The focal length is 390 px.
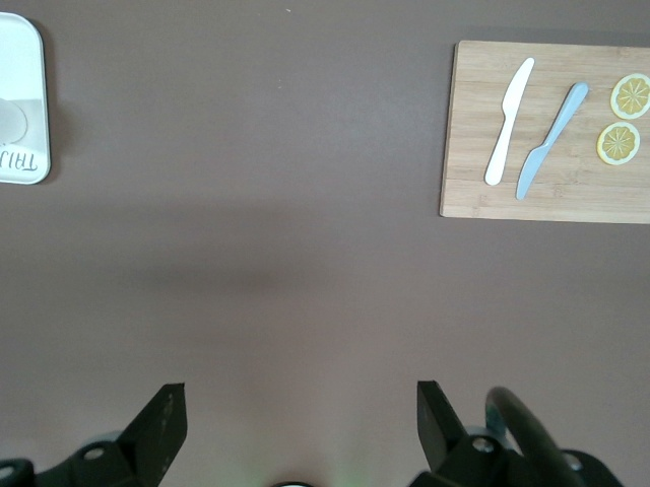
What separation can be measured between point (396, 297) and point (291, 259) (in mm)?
172

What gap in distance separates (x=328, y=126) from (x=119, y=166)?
30.7cm

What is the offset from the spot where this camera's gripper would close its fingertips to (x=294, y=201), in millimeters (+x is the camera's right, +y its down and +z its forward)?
(-38, -124, 413)

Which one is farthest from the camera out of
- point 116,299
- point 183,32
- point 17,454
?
point 17,454

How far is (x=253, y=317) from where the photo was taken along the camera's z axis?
613 millimetres

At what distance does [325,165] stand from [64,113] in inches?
14.73

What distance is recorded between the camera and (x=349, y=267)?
0.598 meters

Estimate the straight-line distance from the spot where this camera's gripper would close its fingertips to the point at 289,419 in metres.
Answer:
0.542

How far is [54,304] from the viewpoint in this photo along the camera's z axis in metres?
0.605

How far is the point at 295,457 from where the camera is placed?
0.667 m

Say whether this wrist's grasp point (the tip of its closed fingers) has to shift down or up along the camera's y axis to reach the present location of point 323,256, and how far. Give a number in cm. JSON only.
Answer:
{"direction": "up", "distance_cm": 4.3}

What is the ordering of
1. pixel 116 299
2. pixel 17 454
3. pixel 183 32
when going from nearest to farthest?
pixel 183 32, pixel 116 299, pixel 17 454

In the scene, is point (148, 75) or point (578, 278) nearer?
point (148, 75)

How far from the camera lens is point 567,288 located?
0.610 metres

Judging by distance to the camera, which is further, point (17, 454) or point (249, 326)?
point (17, 454)

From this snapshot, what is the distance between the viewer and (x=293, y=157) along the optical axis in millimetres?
564

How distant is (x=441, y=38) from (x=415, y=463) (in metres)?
0.675

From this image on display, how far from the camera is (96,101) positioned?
0.544m

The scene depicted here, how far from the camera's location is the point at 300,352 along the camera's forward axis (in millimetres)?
627

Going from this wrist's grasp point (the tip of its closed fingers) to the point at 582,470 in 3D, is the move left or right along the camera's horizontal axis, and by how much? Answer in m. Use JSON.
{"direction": "right", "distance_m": 0.071}

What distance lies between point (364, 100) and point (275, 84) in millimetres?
125

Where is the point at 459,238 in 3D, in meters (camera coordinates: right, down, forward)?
(0.199, -0.009, 0.591)

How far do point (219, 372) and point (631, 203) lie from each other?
2.233 ft

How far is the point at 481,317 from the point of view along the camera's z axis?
618 millimetres

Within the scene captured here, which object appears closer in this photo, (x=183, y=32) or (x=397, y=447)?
(x=183, y=32)

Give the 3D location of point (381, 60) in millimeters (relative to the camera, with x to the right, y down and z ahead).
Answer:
(74, -254, 538)

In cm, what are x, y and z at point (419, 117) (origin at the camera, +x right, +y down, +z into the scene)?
(13.1, -18.1, 55.4)
